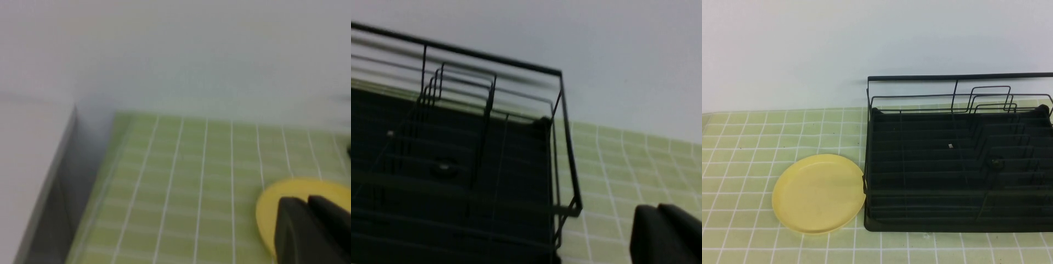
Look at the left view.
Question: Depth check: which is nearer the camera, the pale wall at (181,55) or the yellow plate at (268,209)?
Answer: the yellow plate

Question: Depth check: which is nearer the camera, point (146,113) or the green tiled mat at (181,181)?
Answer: the green tiled mat at (181,181)

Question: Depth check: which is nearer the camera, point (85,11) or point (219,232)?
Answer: point (219,232)

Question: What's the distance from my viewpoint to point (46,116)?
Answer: 578 millimetres

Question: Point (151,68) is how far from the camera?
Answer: 556 millimetres

